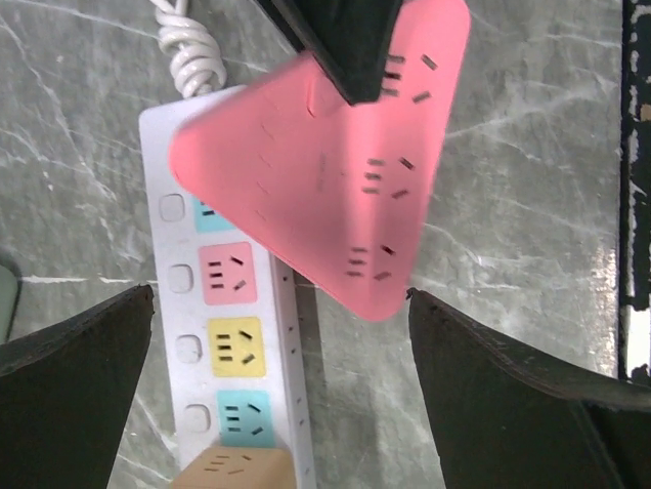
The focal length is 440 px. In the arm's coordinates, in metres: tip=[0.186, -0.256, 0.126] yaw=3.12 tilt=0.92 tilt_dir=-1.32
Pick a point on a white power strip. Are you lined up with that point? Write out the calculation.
White power strip: at (226, 286)
Spot straight below the gripper: (330, 281)
Gap right in the picture ≈ -0.066 m
Gap up in the picture ≈ -0.007 m
Picture right, in the arm's axes = (cos(yaw), sin(yaw)) = (cos(3.12), sin(3.12)) = (-1.000, 0.022)
Picture up, in the arm's axes = (-sin(yaw), cos(yaw)) = (-0.022, -1.000)
Move = gap right · picture right + gap up · picture up = -0.066 · (-1.000, 0.022) + (-0.007) · (-0.022, -1.000) = (0.066, 0.006) m
New position = tip + move = (0.186, -0.256) + (0.066, 0.006) = (0.252, -0.250) m
Length of the move = √(0.066² + 0.006²) = 0.066 m
Lined up (within 0.02 m)? 0.066 ≥ 0.02, so no
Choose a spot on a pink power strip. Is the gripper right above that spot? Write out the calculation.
Pink power strip: at (311, 166)
Spot straight below the gripper: (330, 281)
Gap right in the picture ≈ -0.002 m
Gap up in the picture ≈ 0.050 m
Picture right, in the arm's axes = (cos(yaw), sin(yaw)) = (cos(3.12), sin(3.12)) = (-1.000, 0.022)
Picture up, in the arm's axes = (-sin(yaw), cos(yaw)) = (-0.022, -1.000)
Move = gap right · picture right + gap up · picture up = -0.002 · (-1.000, 0.022) + 0.050 · (-0.022, -1.000) = (0.001, -0.050) m
New position = tip + move = (0.186, -0.256) + (0.001, -0.050) = (0.187, -0.306) m
Length of the move = √(0.001² + (-0.050)²) = 0.050 m
Lined up (within 0.02 m)? 0.050 ≥ 0.02, so no
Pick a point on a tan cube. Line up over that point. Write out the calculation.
Tan cube: at (226, 467)
Spot straight below the gripper: (330, 281)
Gap right in the picture ≈ -0.053 m
Gap up in the picture ≈ -0.098 m
Picture right, in the arm's axes = (cos(yaw), sin(yaw)) = (cos(3.12), sin(3.12)) = (-1.000, 0.022)
Picture up, in the arm's axes = (-sin(yaw), cos(yaw)) = (-0.022, -1.000)
Move = gap right · picture right + gap up · picture up = -0.053 · (-1.000, 0.022) + (-0.098) · (-0.022, -1.000) = (0.055, 0.097) m
New position = tip + move = (0.186, -0.256) + (0.055, 0.097) = (0.241, -0.159) m
Length of the move = √(0.055² + 0.097²) = 0.112 m
Lined up to begin with (within 0.02 m)? 0.112 ≥ 0.02, so no
